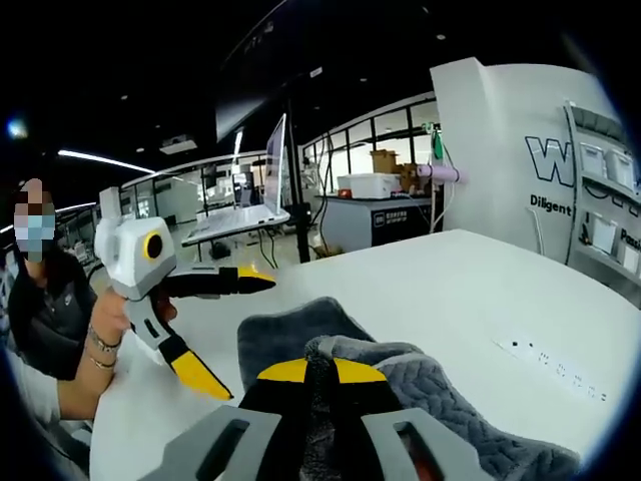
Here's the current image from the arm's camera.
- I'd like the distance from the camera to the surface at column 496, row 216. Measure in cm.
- 184.1 centimeters.
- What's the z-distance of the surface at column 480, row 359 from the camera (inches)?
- 7.6 inches.
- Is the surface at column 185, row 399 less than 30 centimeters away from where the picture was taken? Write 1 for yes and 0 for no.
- 1
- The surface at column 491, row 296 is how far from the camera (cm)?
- 31.6 centimeters.
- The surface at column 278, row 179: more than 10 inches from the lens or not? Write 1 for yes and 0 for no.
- 1
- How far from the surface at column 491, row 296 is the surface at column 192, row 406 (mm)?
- 516 millimeters.
